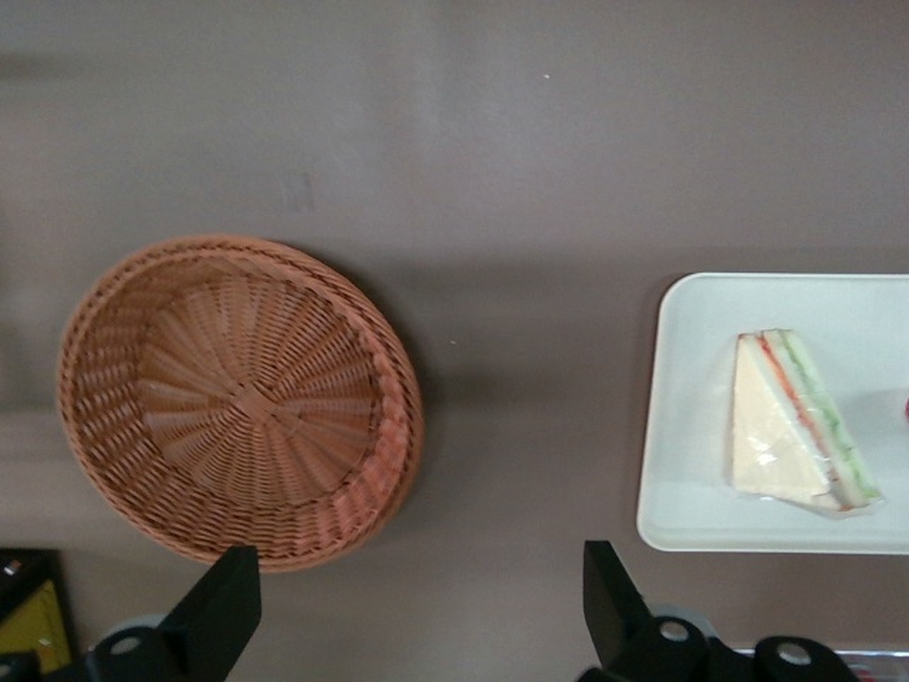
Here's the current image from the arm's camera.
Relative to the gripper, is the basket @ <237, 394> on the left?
yes

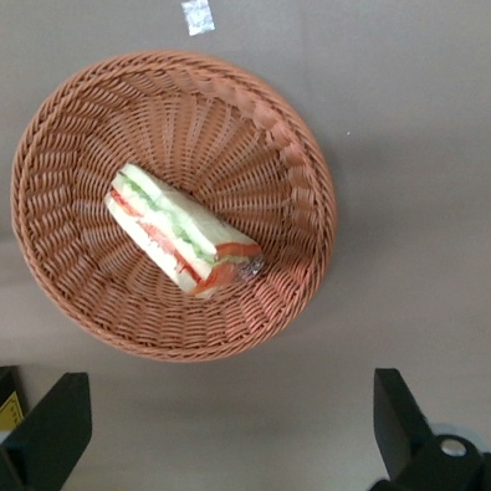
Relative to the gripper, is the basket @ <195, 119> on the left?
yes

